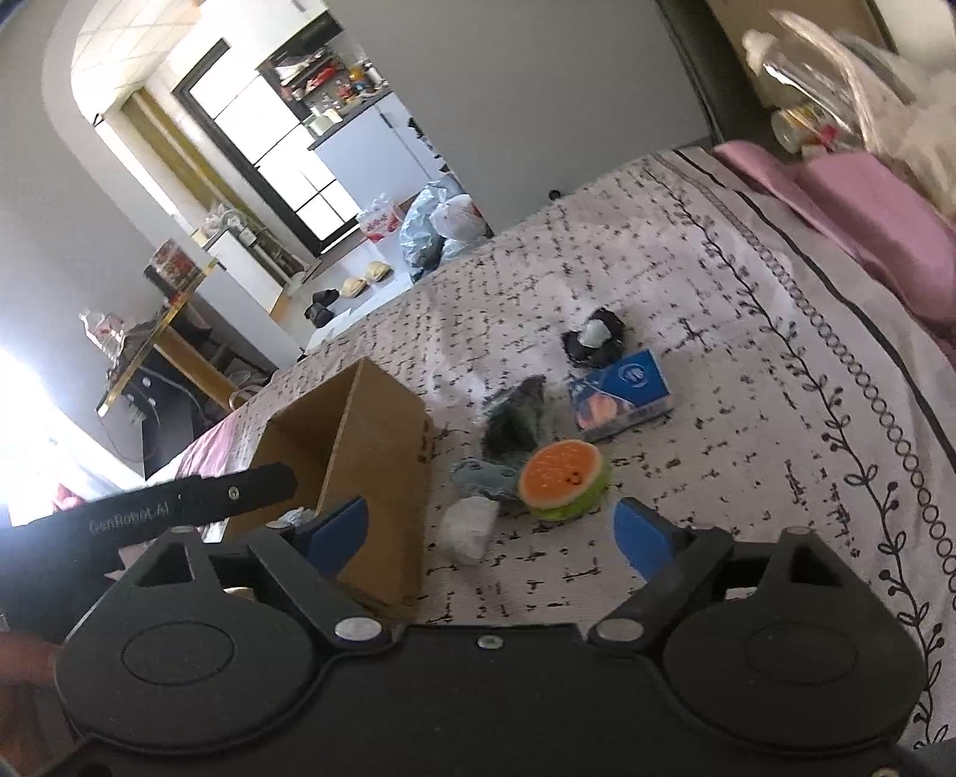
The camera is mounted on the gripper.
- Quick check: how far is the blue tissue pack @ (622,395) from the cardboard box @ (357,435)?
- 0.190 meters.
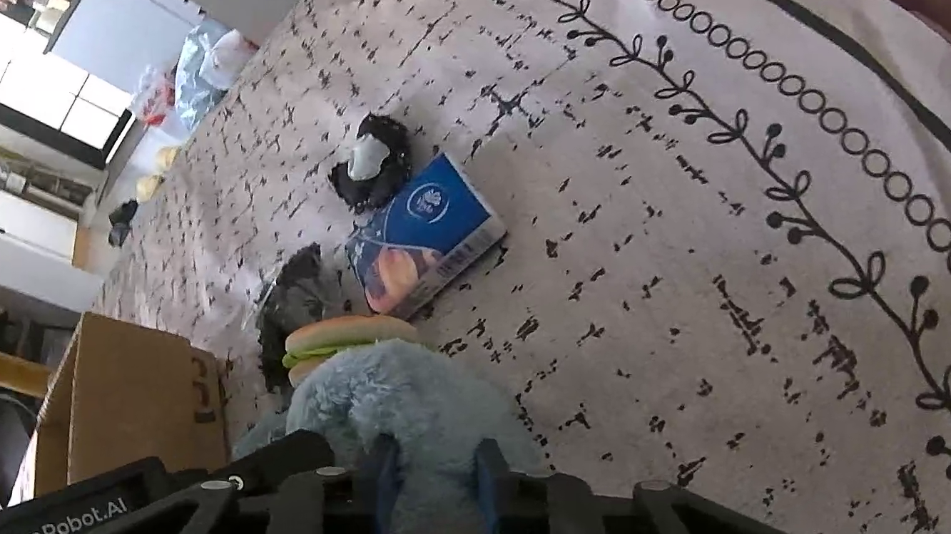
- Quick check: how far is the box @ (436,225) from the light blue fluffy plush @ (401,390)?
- 0.101 meters.
